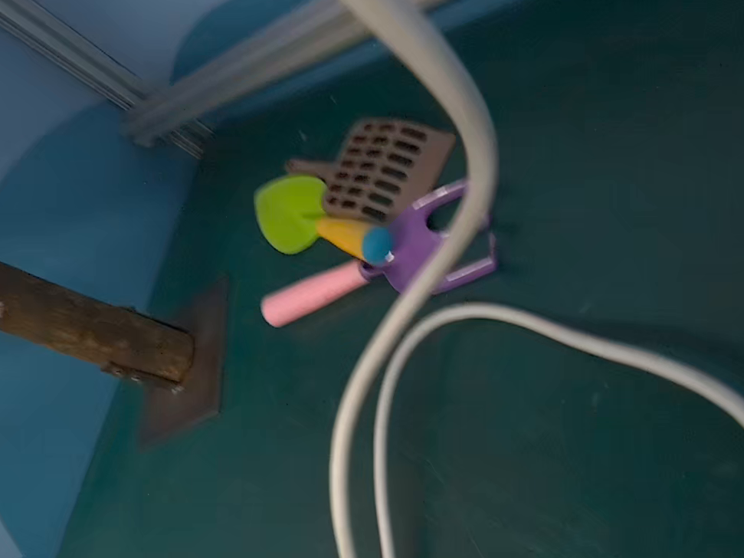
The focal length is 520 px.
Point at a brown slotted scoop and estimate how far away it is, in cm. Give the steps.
Position in the image: (384, 172)
Edges: (324, 199), (441, 131)
Apparent span = √((441 − 324)² + (199 − 131)²) = 135 px
Real span ≈ 10.3 cm
Distance from the camera = focal length × real span / apparent span = 520 × 10.3 / 135 = 39.7 cm
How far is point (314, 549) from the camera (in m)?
0.344
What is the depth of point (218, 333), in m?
0.525
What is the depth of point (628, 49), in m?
0.307
